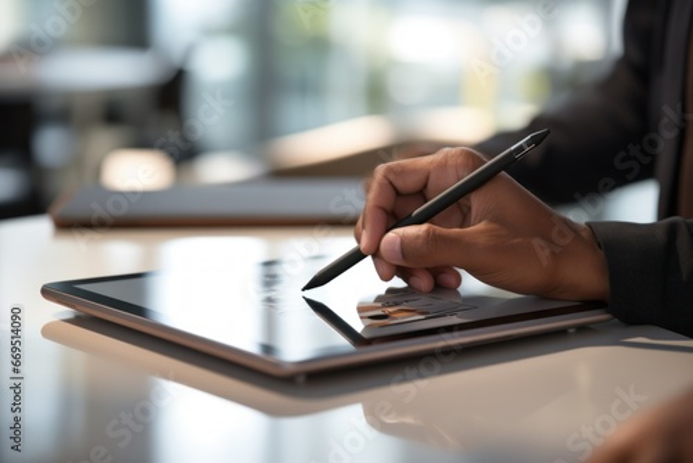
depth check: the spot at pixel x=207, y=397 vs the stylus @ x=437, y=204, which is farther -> Farther: the stylus @ x=437, y=204
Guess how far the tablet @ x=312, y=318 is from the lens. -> Roughly 684 mm from the viewpoint.
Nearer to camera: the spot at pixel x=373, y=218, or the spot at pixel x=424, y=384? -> the spot at pixel x=424, y=384
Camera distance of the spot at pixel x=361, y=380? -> I'd estimate 629 mm.
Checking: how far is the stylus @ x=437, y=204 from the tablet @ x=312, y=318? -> Around 110 mm, point to point.
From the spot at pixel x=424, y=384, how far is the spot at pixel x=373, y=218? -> The distance is about 178 mm.
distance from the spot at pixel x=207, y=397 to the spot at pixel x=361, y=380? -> 68 mm
